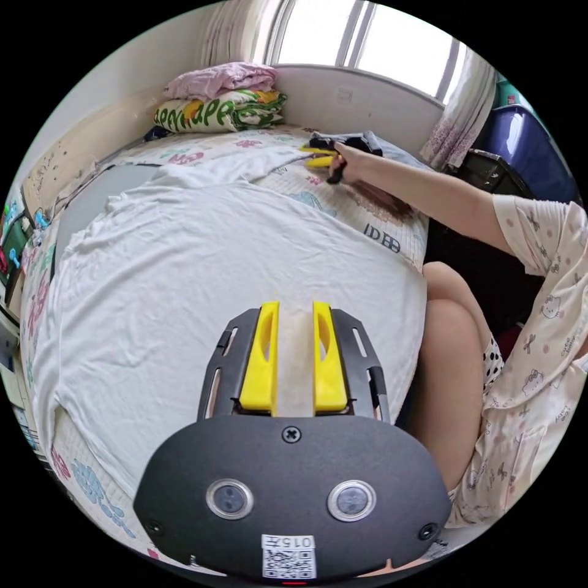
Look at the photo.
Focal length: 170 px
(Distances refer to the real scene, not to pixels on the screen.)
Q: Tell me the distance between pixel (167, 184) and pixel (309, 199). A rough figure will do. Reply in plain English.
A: The distance separating pixel (167, 184) and pixel (309, 199) is roughly 15 in.
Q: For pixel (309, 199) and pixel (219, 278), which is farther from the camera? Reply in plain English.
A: From the camera's viewpoint, the farther of pixel (309, 199) and pixel (219, 278) is pixel (309, 199).
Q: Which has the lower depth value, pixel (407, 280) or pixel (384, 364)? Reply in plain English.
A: Looking at pixel (407, 280) and pixel (384, 364), what sits nearer the lens is pixel (384, 364).
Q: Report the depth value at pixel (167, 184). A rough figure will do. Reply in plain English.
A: The distance from the camera to pixel (167, 184) is 12 in.
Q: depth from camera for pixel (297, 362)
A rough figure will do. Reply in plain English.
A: From where the picture was taken, pixel (297, 362) is about 8 in away.
